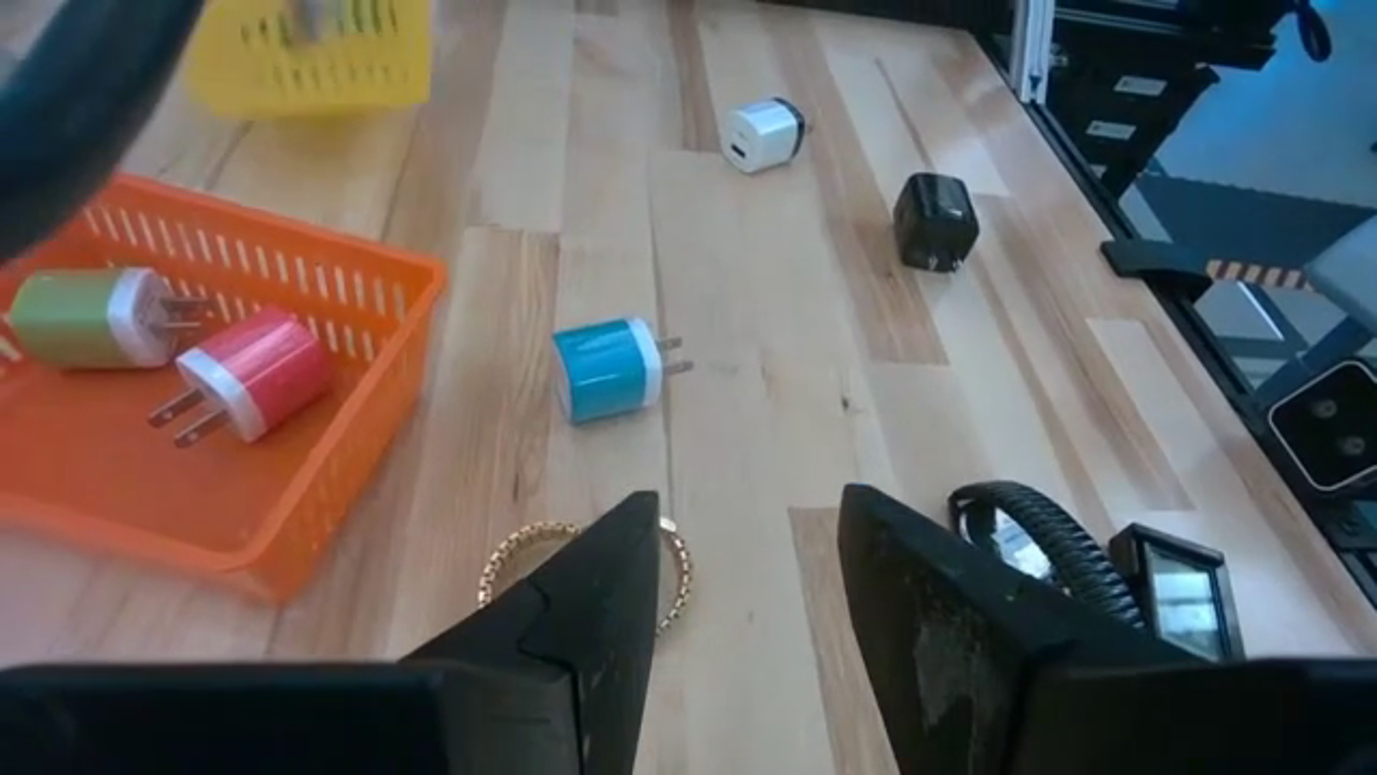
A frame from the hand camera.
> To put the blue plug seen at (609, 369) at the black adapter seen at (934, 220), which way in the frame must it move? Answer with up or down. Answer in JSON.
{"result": "up"}
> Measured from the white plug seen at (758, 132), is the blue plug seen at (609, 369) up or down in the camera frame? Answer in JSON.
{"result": "down"}
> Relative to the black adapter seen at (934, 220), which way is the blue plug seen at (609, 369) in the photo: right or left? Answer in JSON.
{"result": "left"}
